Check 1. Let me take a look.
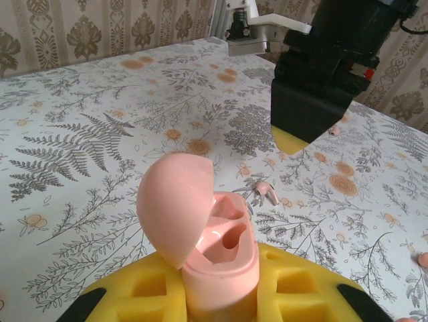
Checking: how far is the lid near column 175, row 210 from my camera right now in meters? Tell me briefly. Roughly 0.060 m.
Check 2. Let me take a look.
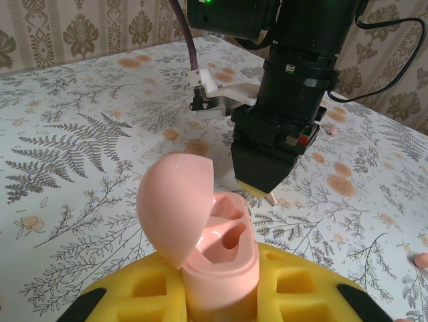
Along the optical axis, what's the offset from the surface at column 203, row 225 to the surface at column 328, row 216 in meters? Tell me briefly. It's 0.243 m deeper.
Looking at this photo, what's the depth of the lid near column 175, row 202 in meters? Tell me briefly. 0.061 m from the camera.
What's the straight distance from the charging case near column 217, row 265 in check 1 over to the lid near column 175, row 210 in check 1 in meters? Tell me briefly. ~0.016 m
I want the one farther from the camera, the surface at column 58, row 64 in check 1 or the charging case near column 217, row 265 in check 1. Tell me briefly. The surface at column 58, row 64 in check 1 is further away.
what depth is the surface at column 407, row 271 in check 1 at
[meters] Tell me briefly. 0.268 m from the camera.
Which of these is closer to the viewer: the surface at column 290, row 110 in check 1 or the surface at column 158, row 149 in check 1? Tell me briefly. The surface at column 290, row 110 in check 1 sits closer.
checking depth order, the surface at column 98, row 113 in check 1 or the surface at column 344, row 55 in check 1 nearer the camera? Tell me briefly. the surface at column 344, row 55 in check 1
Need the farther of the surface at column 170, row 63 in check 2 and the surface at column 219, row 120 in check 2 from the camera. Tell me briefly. The surface at column 170, row 63 in check 2 sits farther back.
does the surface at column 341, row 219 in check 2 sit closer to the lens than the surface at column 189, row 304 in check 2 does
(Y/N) N
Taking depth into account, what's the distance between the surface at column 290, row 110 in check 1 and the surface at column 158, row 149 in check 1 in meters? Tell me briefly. Best guess: 0.174 m.
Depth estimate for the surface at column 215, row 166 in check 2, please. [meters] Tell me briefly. I'd say 0.322 m.
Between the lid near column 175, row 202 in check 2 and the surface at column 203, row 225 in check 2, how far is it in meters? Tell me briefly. Around 0.009 m, point to point.
